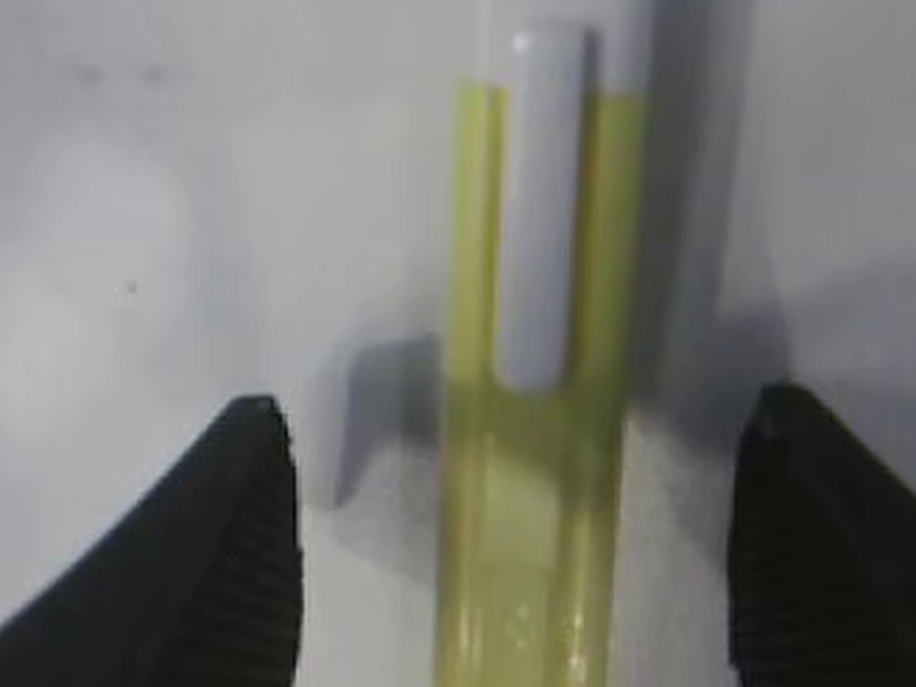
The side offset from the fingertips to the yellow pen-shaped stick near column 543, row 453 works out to 0.3 centimetres to the right.
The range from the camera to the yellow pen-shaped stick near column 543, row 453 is 11.5 centimetres.
